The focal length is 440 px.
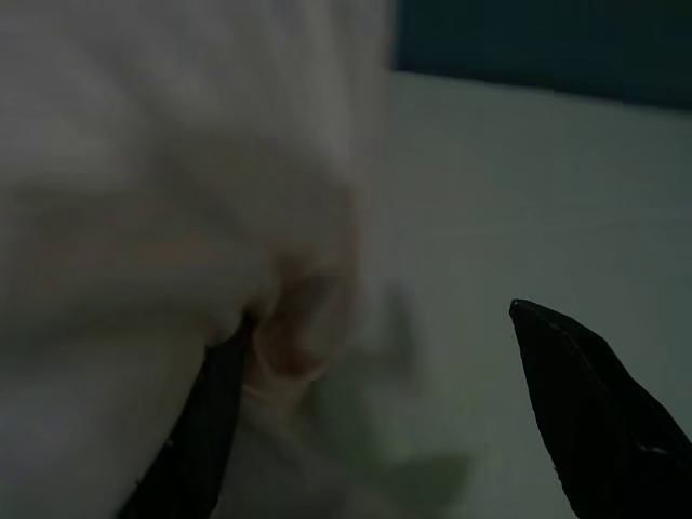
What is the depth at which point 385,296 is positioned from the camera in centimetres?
25.5

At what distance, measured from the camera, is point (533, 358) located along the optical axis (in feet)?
0.318

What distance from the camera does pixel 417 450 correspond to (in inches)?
8.45

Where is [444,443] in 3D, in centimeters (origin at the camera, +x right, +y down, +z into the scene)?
(4.9, 9.5, 21.9)

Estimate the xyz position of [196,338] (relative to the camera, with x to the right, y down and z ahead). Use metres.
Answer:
(-0.031, 0.017, 0.089)

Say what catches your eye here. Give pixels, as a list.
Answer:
- pillow [161, 161]

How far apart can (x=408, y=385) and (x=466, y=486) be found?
2.11 inches

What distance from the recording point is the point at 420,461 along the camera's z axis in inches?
8.35

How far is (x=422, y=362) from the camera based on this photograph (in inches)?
9.51

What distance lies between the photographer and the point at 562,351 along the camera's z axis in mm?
85

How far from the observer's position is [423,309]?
0.262 metres

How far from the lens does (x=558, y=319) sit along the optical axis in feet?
0.306
